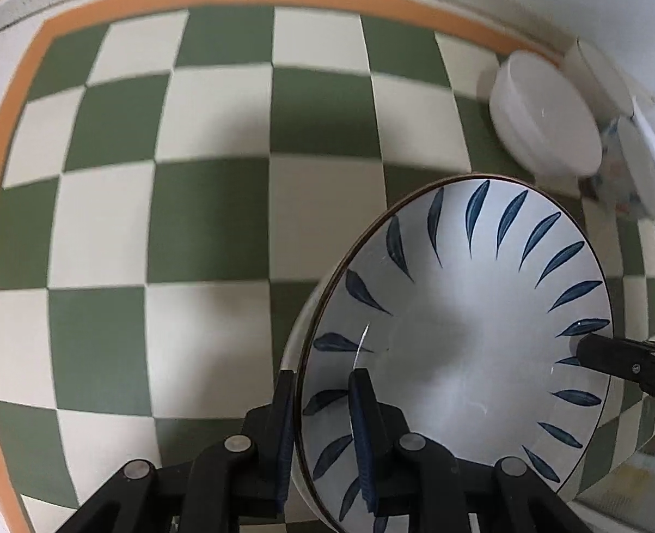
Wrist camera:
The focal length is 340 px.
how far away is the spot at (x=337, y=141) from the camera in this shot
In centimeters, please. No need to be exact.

22 cm

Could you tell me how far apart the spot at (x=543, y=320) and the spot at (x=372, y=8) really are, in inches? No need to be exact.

12 in

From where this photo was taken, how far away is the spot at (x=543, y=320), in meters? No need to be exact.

0.15 m

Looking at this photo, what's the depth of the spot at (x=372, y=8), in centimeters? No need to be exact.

25 cm

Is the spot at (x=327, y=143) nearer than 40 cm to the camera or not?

Yep

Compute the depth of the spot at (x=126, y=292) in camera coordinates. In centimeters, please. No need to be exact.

18 cm

